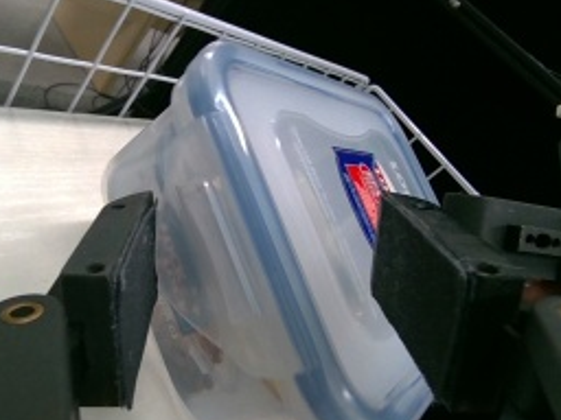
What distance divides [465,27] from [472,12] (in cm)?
3.5

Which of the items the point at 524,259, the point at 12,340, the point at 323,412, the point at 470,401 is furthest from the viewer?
the point at 524,259

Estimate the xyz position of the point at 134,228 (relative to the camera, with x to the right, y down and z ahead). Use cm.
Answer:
(-2.8, 0.4, 9.0)

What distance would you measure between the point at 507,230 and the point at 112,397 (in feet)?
0.424

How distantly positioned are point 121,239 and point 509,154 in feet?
3.972

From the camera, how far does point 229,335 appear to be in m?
0.109

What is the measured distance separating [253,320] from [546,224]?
0.109 meters

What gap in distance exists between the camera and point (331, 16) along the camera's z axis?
4.303 feet

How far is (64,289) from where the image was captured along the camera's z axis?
71 millimetres

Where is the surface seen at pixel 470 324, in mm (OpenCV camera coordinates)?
(28, 17, 75)

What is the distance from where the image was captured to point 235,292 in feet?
0.337

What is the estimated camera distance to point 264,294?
9.8 cm

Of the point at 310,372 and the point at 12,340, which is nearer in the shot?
the point at 12,340

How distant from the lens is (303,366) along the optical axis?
0.099m

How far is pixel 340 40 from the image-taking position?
131.0 centimetres

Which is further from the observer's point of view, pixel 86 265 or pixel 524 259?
pixel 524 259

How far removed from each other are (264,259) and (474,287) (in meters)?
0.040

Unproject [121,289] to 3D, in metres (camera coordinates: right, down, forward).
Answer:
(-0.026, 0.013, 0.073)

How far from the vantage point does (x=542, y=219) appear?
0.528 ft

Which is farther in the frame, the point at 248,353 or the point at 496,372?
the point at 248,353

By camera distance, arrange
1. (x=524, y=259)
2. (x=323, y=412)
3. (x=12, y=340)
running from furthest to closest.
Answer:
1. (x=524, y=259)
2. (x=323, y=412)
3. (x=12, y=340)

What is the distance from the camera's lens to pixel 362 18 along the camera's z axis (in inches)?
50.31
